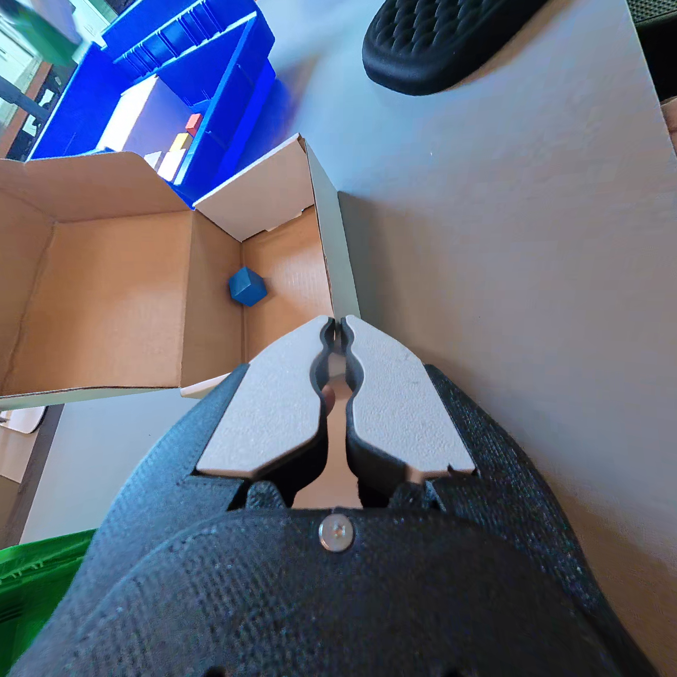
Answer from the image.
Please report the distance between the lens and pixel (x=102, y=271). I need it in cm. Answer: Estimated at 20.4 cm.
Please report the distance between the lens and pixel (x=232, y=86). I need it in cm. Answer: Estimated at 27.7 cm.
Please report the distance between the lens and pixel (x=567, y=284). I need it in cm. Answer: Estimated at 14.1 cm.
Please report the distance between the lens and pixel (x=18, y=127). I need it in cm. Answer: Estimated at 125.5 cm.
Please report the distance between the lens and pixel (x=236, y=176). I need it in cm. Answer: Estimated at 21.0 cm.
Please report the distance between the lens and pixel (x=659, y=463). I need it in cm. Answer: Estimated at 11.0 cm.
